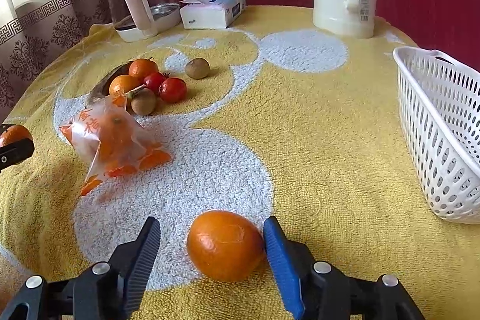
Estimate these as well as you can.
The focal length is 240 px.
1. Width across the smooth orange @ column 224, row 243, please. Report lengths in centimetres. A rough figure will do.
4 cm
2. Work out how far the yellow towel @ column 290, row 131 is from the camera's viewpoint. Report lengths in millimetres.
191 mm
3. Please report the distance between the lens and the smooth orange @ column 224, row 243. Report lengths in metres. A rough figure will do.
0.11 m
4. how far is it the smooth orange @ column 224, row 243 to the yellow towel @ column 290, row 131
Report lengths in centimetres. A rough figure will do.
12 cm
